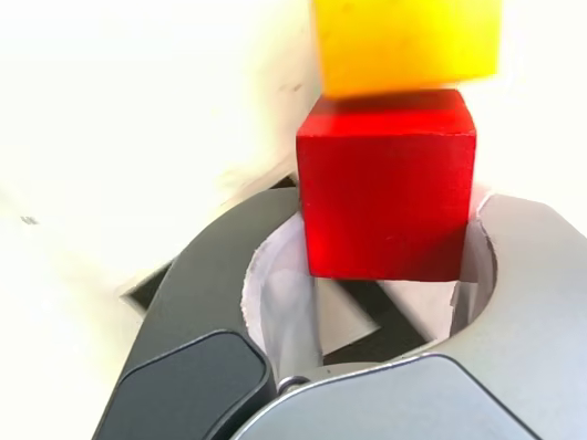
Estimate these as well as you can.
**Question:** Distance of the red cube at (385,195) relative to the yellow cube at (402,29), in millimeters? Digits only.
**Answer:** 36

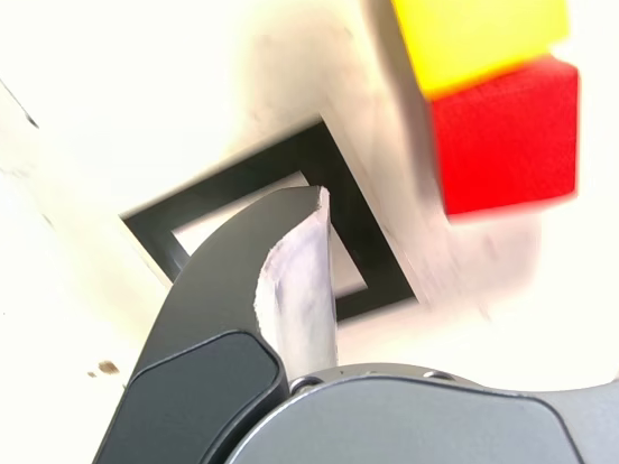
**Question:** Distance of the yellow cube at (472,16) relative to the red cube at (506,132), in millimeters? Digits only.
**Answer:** 33

